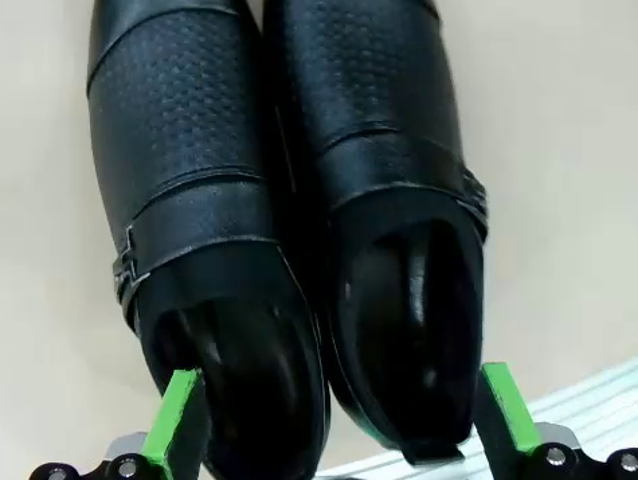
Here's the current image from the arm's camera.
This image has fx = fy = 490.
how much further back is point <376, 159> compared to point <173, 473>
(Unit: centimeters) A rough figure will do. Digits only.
6
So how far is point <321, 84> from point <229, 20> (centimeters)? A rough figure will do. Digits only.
5
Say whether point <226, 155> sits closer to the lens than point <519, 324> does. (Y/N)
Y
